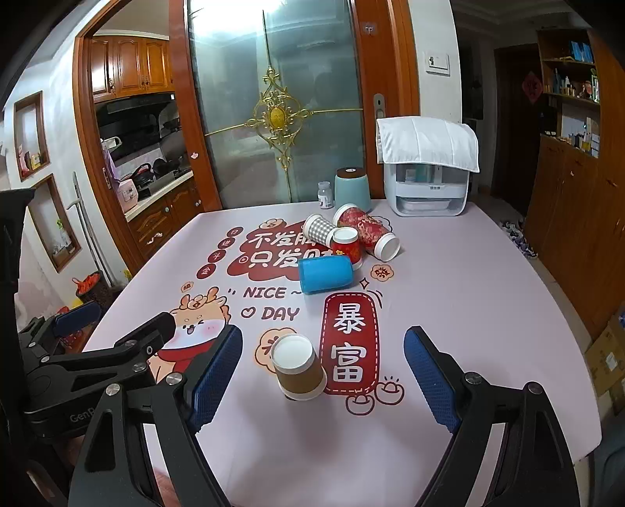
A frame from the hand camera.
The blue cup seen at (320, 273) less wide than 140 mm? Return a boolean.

True

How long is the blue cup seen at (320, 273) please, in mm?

At full length, the blue cup seen at (320, 273) measures close to 101 mm.

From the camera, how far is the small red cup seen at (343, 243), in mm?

Along the camera's viewing axis, the small red cup seen at (343, 243) is 496 mm out.

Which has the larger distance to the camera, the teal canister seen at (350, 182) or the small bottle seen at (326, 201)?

Between the teal canister seen at (350, 182) and the small bottle seen at (326, 201), the one lying at greater depth is the small bottle.

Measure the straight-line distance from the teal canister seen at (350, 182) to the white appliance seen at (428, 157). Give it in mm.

Taking depth into account, the teal canister seen at (350, 182) and the white appliance seen at (428, 157) are 240 mm apart.

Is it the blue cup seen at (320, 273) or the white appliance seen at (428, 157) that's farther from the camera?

In terms of distance to the camera, between the blue cup seen at (320, 273) and the white appliance seen at (428, 157) the larger belongs to the white appliance.

